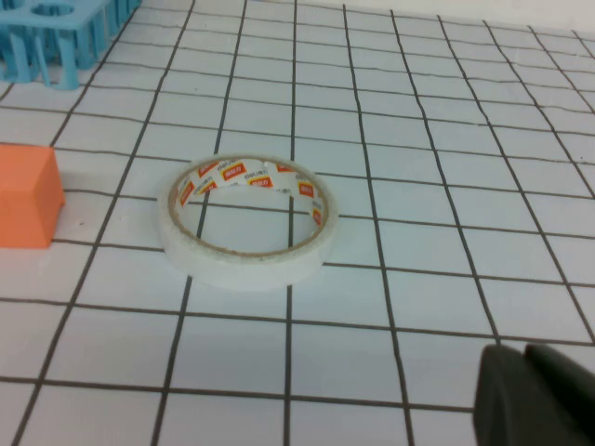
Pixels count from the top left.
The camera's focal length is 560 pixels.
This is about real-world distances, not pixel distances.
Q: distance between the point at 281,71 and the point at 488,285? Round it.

approx. 25 centimetres

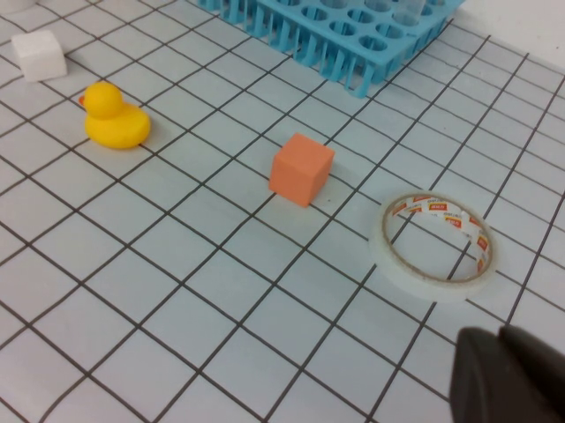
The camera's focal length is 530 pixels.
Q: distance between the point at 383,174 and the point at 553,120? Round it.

approx. 22 centimetres

